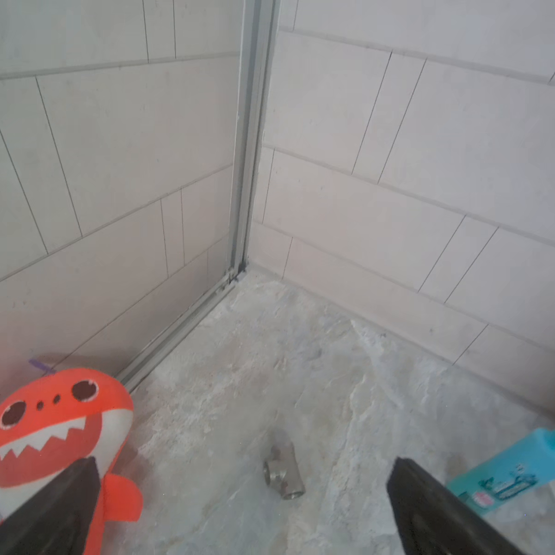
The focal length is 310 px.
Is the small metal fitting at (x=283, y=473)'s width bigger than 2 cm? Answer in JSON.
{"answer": true}

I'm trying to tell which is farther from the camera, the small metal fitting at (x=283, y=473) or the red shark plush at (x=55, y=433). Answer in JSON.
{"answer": "small metal fitting"}

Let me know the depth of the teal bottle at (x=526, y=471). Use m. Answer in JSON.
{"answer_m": 0.261}

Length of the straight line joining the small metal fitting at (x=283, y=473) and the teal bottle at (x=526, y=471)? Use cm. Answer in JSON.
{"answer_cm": 20.8}

